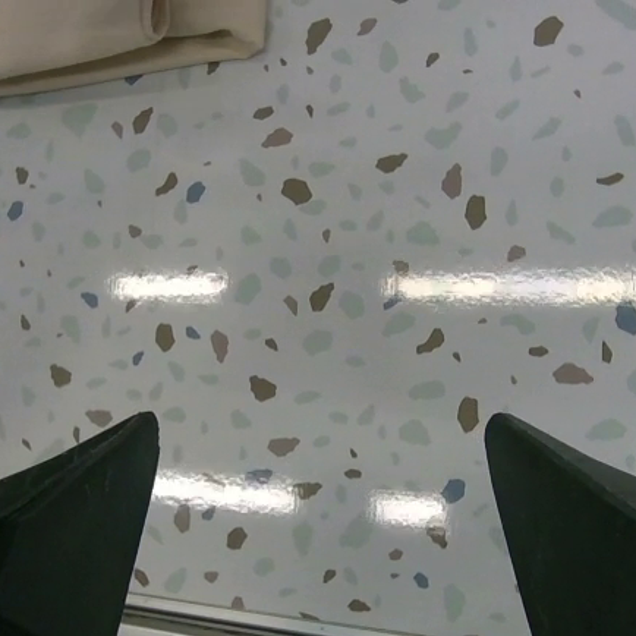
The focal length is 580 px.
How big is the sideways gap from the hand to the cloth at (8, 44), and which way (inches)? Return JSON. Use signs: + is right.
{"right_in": -8.4}

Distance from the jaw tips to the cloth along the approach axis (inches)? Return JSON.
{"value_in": 12.7}

